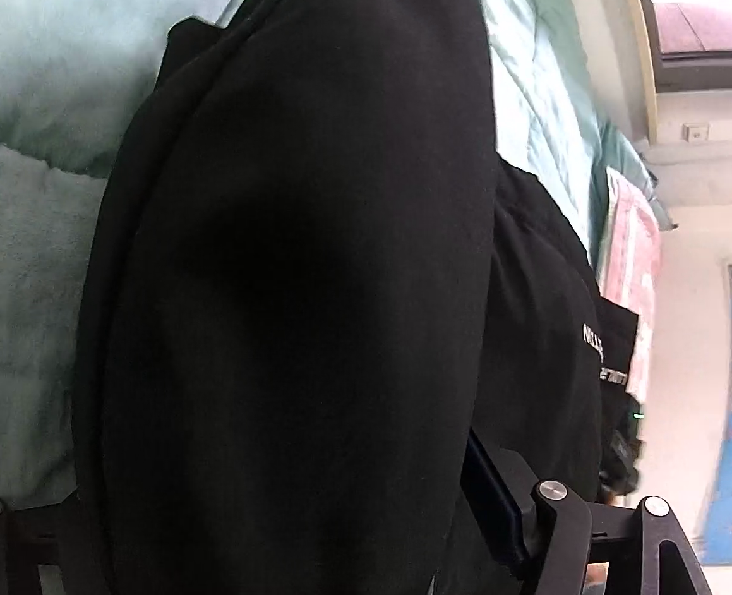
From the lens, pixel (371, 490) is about 0.06 m away.
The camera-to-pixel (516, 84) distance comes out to 0.38 m.
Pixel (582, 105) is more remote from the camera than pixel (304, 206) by 0.57 m.
